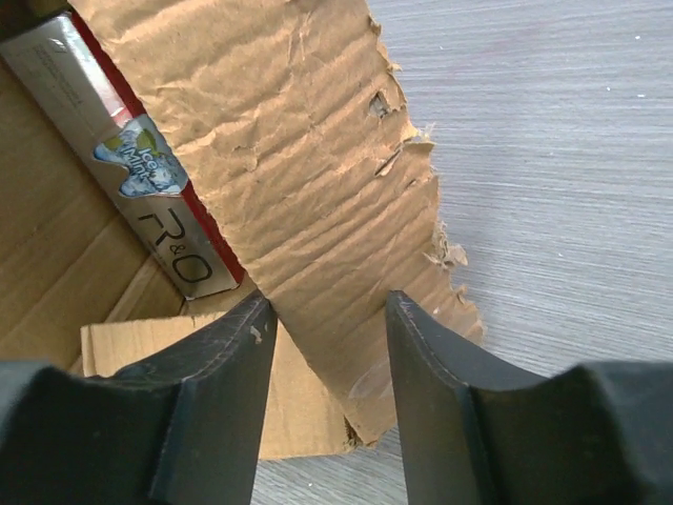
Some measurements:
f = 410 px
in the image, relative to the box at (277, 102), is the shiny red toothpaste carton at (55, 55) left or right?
left
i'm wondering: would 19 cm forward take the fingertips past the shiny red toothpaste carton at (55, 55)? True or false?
true
